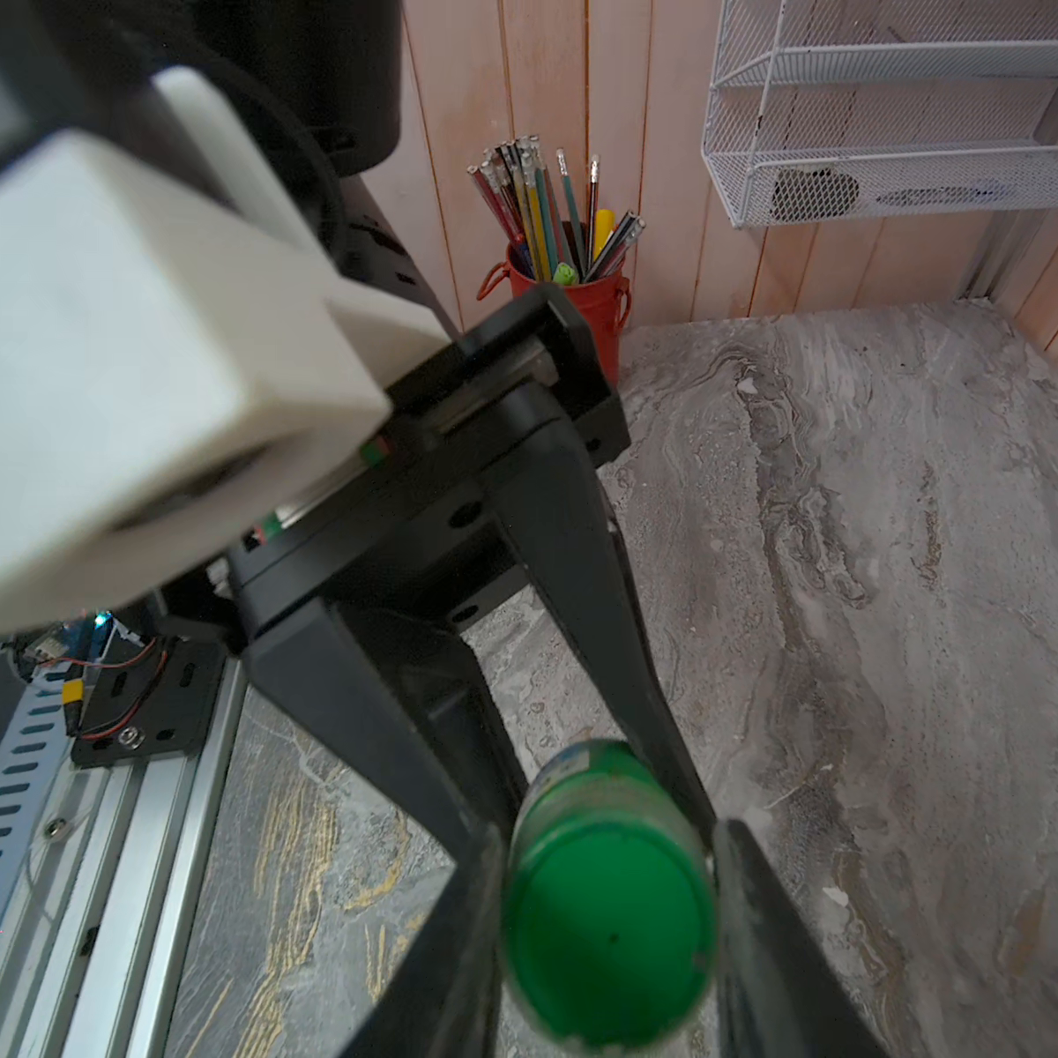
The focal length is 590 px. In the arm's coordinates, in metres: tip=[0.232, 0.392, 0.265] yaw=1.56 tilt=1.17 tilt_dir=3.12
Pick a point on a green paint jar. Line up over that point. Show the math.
Green paint jar: at (610, 931)
Spot straight below the gripper: (619, 858)
Gap right in the picture ≈ -0.001 m
Gap up in the picture ≈ -0.010 m
Picture right, in the arm's axes = (cos(yaw), sin(yaw)) = (cos(1.56), sin(1.56)) = (0.011, 1.000)
Picture up, in the arm's axes = (-sin(yaw), cos(yaw)) = (-1.000, 0.011)
Move = gap right * picture right + gap up * picture up = -0.001 * (0.011, 1.000) + (-0.010) * (-1.000, 0.011) = (0.010, -0.001) m
New position = tip + move = (0.232, 0.392) + (0.010, -0.001) = (0.242, 0.391) m
Length of the move = sqrt(0.010^2 + (-0.001)^2) = 0.010 m
Lined up before moving (within 0.02 m)? 0.010 < 0.02, so yes
